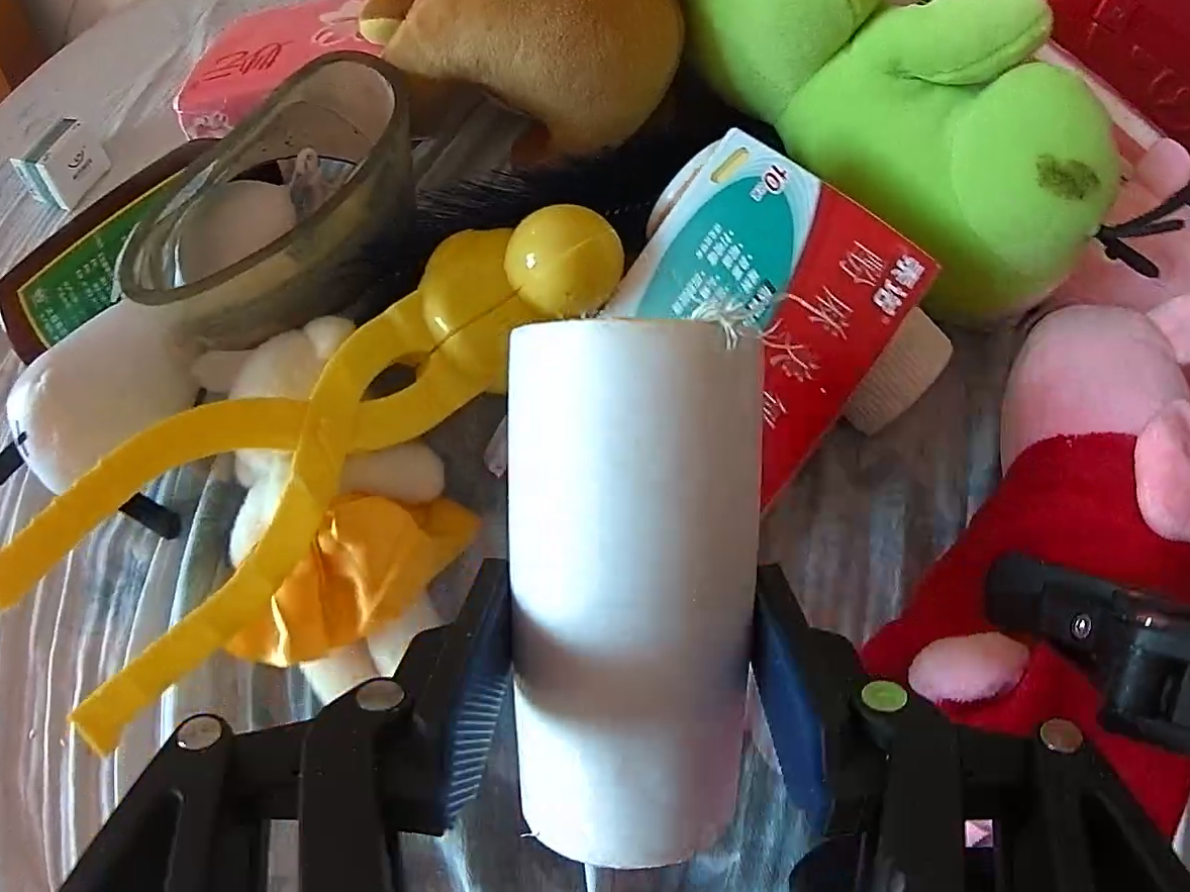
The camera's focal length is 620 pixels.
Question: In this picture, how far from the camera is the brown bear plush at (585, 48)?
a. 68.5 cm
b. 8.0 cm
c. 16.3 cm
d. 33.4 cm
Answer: c. 16.3 cm

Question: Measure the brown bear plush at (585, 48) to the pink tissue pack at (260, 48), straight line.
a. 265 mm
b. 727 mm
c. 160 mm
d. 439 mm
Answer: c. 160 mm

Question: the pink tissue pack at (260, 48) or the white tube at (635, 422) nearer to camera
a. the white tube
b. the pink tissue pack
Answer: a. the white tube

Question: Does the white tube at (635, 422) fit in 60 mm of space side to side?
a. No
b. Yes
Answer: b. Yes

